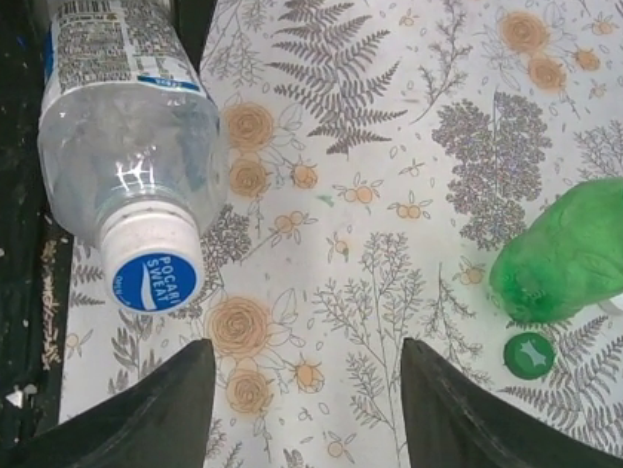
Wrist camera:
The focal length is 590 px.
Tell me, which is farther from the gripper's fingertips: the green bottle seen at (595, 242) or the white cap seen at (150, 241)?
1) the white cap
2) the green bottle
2)
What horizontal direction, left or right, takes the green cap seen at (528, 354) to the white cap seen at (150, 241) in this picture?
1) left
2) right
1)
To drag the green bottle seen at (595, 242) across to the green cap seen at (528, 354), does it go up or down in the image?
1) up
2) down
2)
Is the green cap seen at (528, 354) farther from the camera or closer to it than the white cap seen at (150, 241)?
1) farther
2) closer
1)
